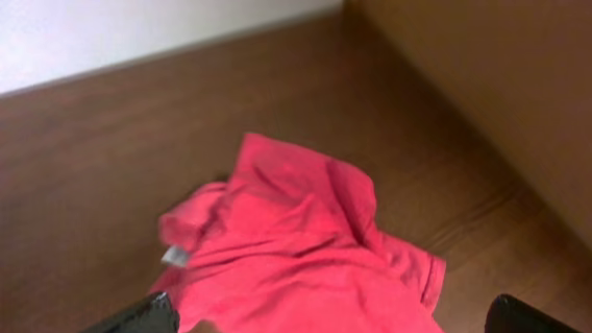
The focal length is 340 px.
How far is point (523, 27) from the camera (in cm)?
36.0
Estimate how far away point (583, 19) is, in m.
0.312
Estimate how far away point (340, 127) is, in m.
0.436
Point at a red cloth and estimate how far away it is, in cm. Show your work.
Pixel: (316, 290)
Opposite edges: (164, 214), (433, 309)
Span in the image = √((433 − 164)² + (309 − 214)²) = 285 px
Actual span ≈ 27.8 cm
Depth = focal length × actual span / span in the image = 340 × 27.8 / 285 = 33.2 cm
